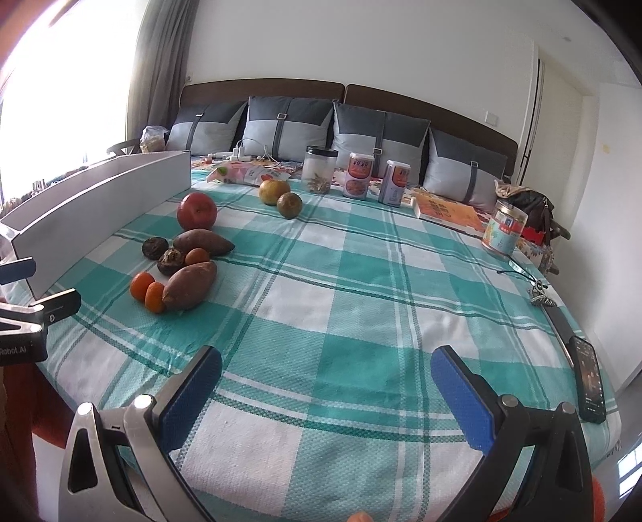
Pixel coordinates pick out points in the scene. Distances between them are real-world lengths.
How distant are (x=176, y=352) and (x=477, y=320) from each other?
352 millimetres

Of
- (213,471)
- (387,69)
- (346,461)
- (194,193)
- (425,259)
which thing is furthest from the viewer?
(387,69)

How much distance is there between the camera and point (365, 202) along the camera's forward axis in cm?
61.3

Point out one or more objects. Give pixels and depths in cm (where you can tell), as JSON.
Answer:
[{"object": "long white box", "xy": [100, 204]}, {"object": "phone", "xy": [588, 378]}, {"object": "yellow-green fruit", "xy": [274, 191], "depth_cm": 47.8}, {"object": "red apple", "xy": [198, 211], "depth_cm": 34.2}]

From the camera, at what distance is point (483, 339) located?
255 mm

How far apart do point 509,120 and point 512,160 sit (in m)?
0.336

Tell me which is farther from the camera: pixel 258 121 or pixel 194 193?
pixel 258 121

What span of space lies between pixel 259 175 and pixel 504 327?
62.2cm

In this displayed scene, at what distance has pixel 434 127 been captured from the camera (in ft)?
4.062

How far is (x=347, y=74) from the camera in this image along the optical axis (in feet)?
3.976

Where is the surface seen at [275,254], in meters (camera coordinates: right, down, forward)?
(-0.069, -0.030, 0.341)

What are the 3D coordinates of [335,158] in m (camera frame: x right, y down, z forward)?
(0.028, -0.303, 0.586)

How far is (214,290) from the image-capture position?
0.851ft

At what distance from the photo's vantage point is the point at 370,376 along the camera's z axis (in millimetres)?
204

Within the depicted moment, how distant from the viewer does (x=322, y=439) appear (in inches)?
5.92

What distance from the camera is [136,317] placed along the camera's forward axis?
0.672 ft

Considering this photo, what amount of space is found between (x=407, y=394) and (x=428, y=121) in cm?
156.4
